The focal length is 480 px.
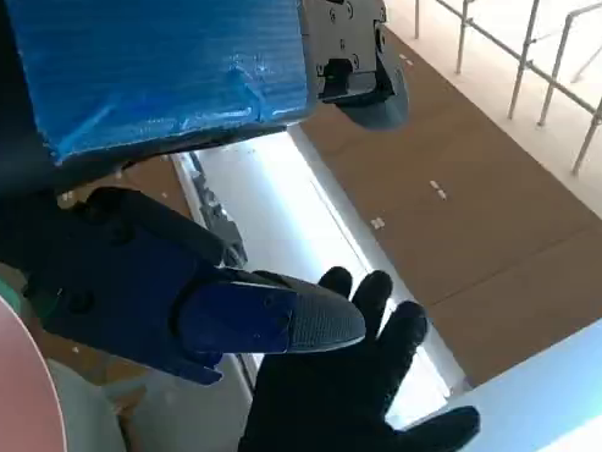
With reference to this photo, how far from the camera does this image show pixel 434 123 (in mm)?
2711

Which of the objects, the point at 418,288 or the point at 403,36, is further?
the point at 403,36

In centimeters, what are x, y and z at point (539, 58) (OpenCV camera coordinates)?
(145.0, -102.2, 281.1)

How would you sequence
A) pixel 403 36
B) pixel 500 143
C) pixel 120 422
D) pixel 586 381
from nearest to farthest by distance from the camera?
pixel 586 381, pixel 120 422, pixel 500 143, pixel 403 36

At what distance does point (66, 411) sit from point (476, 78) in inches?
117.55

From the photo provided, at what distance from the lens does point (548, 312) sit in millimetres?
1984

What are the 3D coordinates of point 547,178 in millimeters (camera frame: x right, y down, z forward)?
(1235, -235, 2342)

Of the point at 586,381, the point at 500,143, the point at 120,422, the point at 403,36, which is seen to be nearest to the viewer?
the point at 586,381

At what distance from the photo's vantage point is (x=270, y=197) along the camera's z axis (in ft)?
9.28

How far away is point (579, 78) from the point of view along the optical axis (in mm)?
2635

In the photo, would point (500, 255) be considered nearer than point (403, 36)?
Yes

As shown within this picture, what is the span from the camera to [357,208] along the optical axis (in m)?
2.50

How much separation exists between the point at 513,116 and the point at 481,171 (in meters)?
0.71

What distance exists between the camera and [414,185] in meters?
2.50

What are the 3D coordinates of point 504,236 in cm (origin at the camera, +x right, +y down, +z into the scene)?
(95.7, 4.8, 221.8)

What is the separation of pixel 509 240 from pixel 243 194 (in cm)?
149.8

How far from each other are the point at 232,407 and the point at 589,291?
153.1 centimetres

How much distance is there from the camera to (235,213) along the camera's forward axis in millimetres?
2799

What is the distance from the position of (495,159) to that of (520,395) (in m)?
1.75

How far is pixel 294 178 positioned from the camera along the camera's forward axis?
9.444 ft

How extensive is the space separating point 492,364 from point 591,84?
1.74 meters

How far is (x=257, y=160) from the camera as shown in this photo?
302.1 centimetres

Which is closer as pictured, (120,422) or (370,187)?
(120,422)
